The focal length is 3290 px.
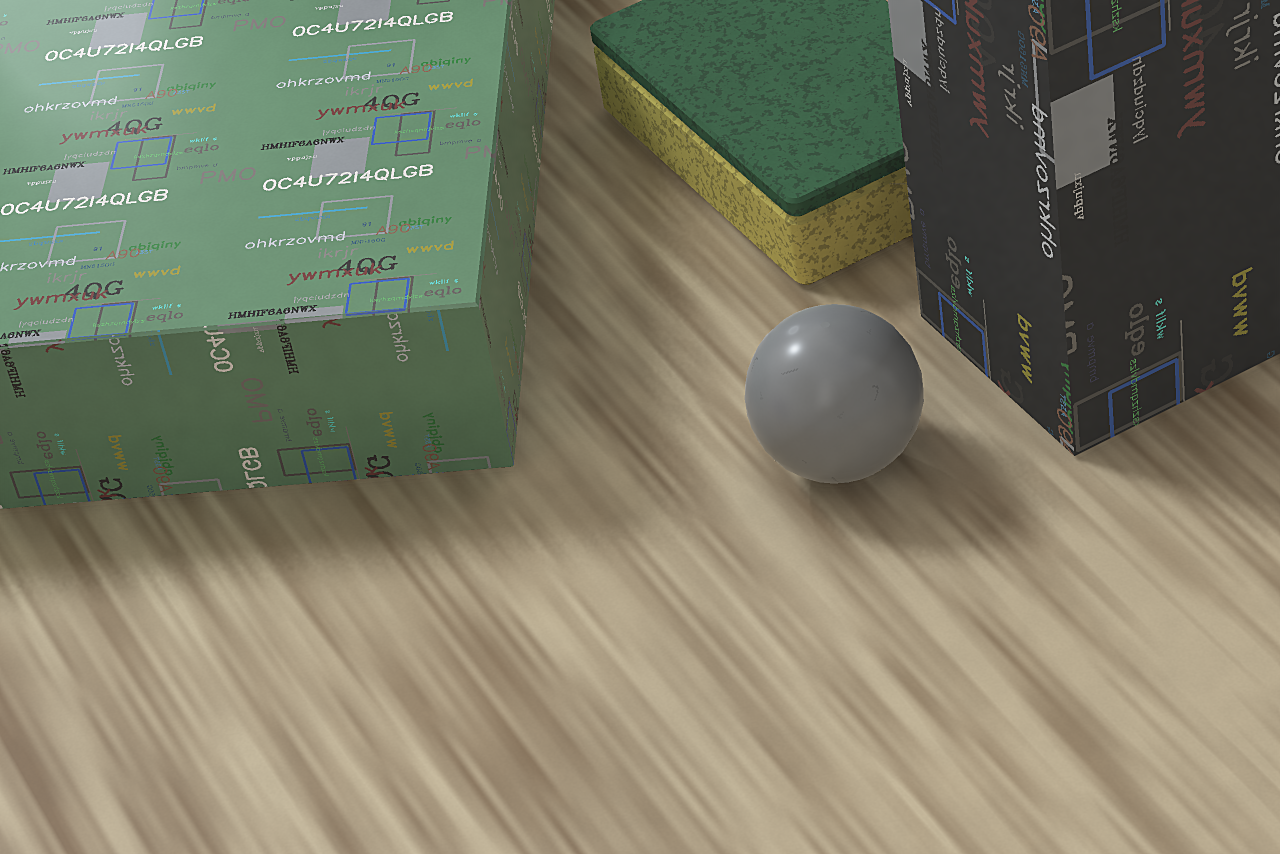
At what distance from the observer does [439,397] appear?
31.51 inches

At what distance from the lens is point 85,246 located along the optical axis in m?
0.82

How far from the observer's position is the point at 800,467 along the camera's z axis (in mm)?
778

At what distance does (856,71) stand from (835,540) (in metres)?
0.15

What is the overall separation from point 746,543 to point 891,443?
4.2 cm

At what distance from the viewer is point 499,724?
0.75 metres

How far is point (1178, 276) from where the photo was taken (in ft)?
2.54

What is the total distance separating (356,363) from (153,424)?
5.5 centimetres

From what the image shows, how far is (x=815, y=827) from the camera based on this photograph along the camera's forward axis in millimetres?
712

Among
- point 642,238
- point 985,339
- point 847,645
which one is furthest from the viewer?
point 642,238

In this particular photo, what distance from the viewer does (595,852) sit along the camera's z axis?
28.17 inches

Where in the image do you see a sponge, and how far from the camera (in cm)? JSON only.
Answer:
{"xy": [769, 117], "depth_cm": 86.2}

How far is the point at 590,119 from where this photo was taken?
0.92 m

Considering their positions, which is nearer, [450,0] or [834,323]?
[834,323]

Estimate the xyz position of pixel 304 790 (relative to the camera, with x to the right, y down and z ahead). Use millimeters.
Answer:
(-76, 82, 742)

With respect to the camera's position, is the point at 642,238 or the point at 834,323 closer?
the point at 834,323

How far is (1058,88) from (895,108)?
140 millimetres

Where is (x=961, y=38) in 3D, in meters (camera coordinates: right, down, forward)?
(0.073, -0.088, 0.747)
